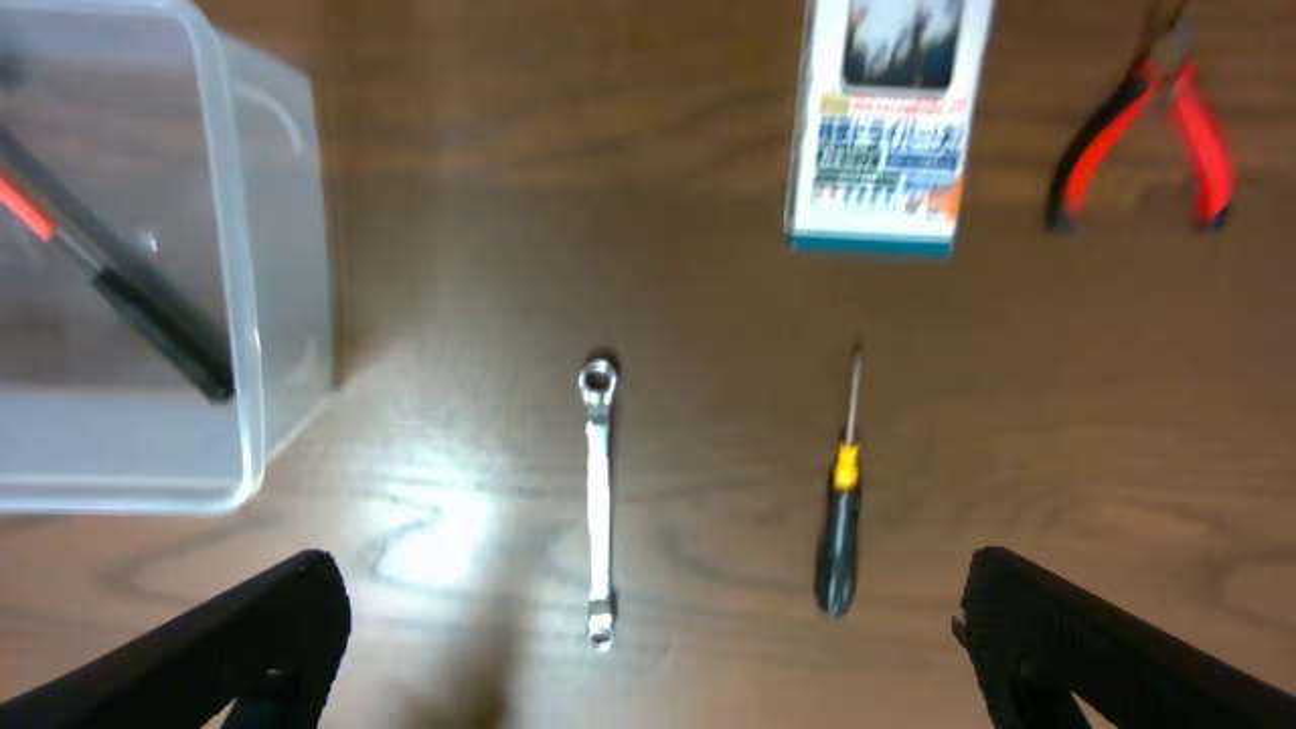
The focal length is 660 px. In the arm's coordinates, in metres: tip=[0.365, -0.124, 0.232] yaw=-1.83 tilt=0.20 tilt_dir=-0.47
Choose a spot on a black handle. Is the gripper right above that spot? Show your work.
Black handle: pixel (839, 543)
Going straight down, the gripper lands at: (623, 319)
Gap right in the picture ≈ 0.114 m
Gap up in the picture ≈ -0.119 m
Picture right, in the arm's axes = (cos(yaw), sin(yaw)) = (cos(-1.83), sin(-1.83)) = (-0.256, -0.967)
Picture up, in the arm's axes = (-sin(yaw), cos(yaw)) = (0.967, -0.256)
Move = gap right * picture right + gap up * picture up = 0.114 * (-0.256, -0.967) + (-0.119) * (0.967, -0.256) = (-0.144, -0.080) m
Goal = tip + move = (0.365, -0.124) + (-0.144, -0.080) = (0.221, -0.204) m
Length of the move = sqrt((-0.144)^2 + (-0.080)^2) = 0.165 m
Lined up (within 0.02 m)? 0.165 >= 0.02, so no
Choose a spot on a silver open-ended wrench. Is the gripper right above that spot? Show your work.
Silver open-ended wrench: pixel (600, 371)
Going straight down, the gripper lands at: (623, 319)
Gap right in the picture ≈ -0.012 m
Gap up in the picture ≈ -0.027 m
Picture right, in the arm's axes = (cos(yaw), sin(yaw)) = (cos(-1.83), sin(-1.83)) = (-0.256, -0.967)
Picture up, in the arm's axes = (-sin(yaw), cos(yaw)) = (0.967, -0.256)
Move = gap right * picture right + gap up * picture up = -0.012 * (-0.256, -0.967) + (-0.027) * (0.967, -0.256) = (-0.023, 0.019) m
Goal = tip + move = (0.365, -0.124) + (-0.023, 0.019) = (0.342, -0.105) m
Length of the move = sqrt((-0.023)^2 + 0.019^2) = 0.030 m
Lined up (within 0.02 m)? 0.030 >= 0.02, so no
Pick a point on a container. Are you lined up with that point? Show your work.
Container: pixel (154, 110)
Going straight down, the gripper lands at: (623, 319)
Gap right in the picture ≈ -0.218 m
Gap up in the picture ≈ 0.098 m
Picture right, in the arm's axes = (cos(yaw), sin(yaw)) = (cos(-1.83), sin(-1.83)) = (-0.256, -0.967)
Picture up, in the arm's axes = (-sin(yaw), cos(yaw)) = (0.967, -0.256)
Move = gap right * picture right + gap up * picture up = -0.218 * (-0.256, -0.967) + 0.098 * (0.967, -0.256) = (0.151, 0.186) m
Goal = tip + move = (0.365, -0.124) + (0.151, 0.186) = (0.516, 0.062) m
Length of the move = sqrt(0.151^2 + 0.186^2) = 0.240 m
Lined up (within 0.02 m)? 0.240 >= 0.02, so no
